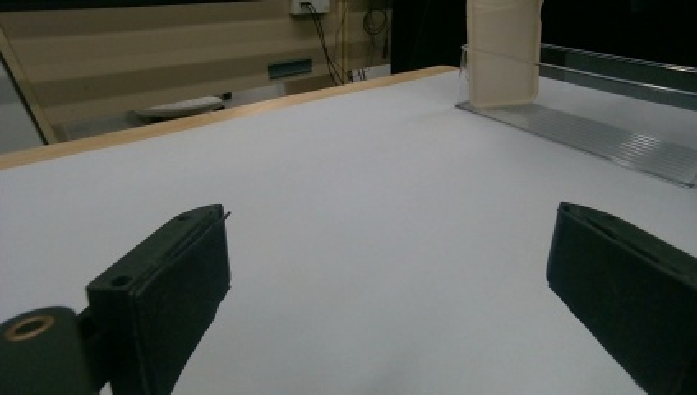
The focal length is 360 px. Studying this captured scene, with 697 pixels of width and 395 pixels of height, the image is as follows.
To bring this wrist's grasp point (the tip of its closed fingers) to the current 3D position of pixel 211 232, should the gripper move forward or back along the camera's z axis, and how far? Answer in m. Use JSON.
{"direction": "back", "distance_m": 0.031}

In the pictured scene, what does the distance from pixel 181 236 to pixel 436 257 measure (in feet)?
0.58

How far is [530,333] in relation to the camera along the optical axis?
177mm

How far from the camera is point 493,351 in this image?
16.9cm

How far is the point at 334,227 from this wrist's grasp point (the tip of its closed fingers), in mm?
136

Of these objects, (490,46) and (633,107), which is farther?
(490,46)

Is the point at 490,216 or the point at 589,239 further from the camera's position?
the point at 490,216

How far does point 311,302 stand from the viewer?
194 mm

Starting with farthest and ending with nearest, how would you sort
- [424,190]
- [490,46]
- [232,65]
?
[232,65] > [490,46] > [424,190]

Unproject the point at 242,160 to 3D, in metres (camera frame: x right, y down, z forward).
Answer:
(-0.099, -0.034, 0.330)

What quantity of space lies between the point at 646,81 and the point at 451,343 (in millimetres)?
354

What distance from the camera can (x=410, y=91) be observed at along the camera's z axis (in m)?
0.52

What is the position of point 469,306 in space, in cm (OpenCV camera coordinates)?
(6.5, 5.9, 19.1)

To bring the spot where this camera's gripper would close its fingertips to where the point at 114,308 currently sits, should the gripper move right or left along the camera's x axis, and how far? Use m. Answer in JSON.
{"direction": "left", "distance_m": 0.048}

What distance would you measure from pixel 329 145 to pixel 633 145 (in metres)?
0.30

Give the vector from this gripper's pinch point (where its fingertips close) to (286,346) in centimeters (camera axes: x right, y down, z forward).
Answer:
(-3.9, 6.4, 5.7)

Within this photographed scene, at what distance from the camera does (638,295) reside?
0.229 feet

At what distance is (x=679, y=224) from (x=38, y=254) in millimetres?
433

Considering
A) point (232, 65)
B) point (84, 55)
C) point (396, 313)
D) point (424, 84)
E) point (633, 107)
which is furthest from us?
point (232, 65)

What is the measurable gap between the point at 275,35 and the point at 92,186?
1.32 m

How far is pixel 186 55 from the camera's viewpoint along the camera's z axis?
1.28 metres

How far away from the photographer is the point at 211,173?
31.0 cm

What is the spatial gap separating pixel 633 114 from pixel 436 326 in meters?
0.36

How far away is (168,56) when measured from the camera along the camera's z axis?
1.25 meters

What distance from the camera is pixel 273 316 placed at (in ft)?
0.61

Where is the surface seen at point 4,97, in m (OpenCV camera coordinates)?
(-1.001, -0.289, 1.030)

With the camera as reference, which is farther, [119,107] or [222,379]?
[119,107]
